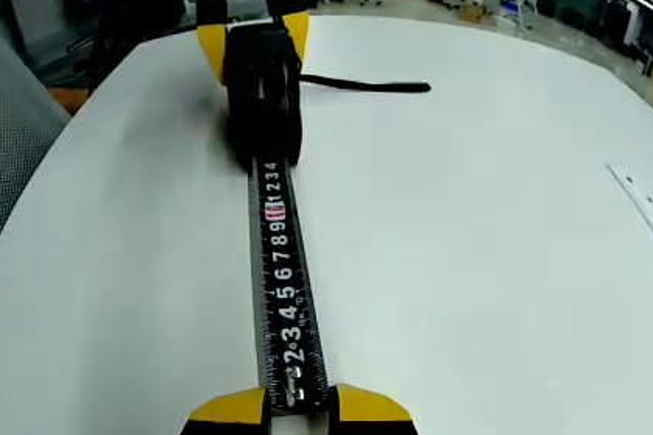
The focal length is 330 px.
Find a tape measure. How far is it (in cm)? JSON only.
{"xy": [295, 381], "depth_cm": 11.9}
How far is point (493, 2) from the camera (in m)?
2.983
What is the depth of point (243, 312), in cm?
15.4
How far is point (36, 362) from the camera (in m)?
0.128
